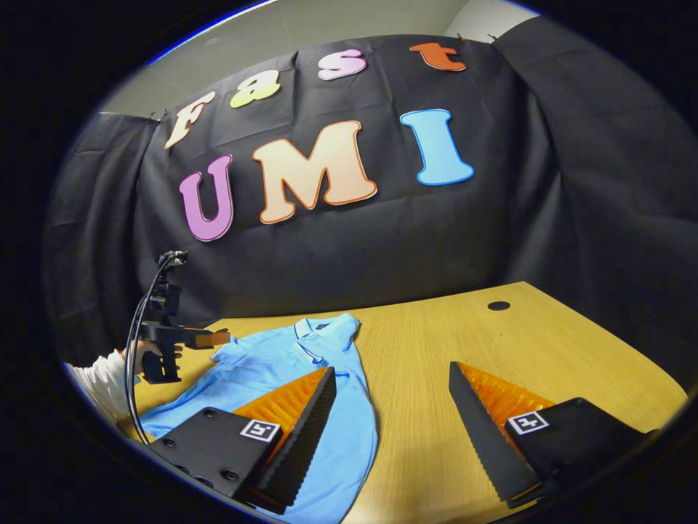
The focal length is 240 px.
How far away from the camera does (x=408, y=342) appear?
0.401 meters

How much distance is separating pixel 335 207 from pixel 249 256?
33.2cm

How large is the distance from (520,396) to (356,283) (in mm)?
599

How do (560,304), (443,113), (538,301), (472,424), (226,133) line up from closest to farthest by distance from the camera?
(472,424)
(560,304)
(538,301)
(443,113)
(226,133)

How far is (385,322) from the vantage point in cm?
52.0

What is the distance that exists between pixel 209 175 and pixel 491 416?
3.070ft

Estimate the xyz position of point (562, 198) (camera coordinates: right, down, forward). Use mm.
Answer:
(629, -233, 455)

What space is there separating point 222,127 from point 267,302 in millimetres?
780

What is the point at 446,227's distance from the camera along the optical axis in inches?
22.63

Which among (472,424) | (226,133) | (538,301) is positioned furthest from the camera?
(226,133)

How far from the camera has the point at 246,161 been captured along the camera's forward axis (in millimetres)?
656

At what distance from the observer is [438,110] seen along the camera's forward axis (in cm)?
51.7

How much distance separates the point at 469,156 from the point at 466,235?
258 millimetres

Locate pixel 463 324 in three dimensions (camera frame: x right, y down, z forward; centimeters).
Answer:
(22.4, 14.4, 40.7)

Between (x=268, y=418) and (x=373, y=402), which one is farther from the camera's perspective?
(x=373, y=402)

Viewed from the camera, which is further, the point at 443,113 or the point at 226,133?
the point at 226,133

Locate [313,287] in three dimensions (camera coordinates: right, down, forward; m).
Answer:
(-0.108, 0.085, 0.697)

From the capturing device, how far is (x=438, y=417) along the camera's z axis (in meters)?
0.196

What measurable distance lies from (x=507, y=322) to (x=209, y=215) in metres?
0.915

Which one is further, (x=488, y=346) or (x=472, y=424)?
(x=488, y=346)

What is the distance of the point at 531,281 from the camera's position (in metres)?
0.547

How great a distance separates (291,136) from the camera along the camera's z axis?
63.5 centimetres

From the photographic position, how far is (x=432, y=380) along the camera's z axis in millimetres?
270
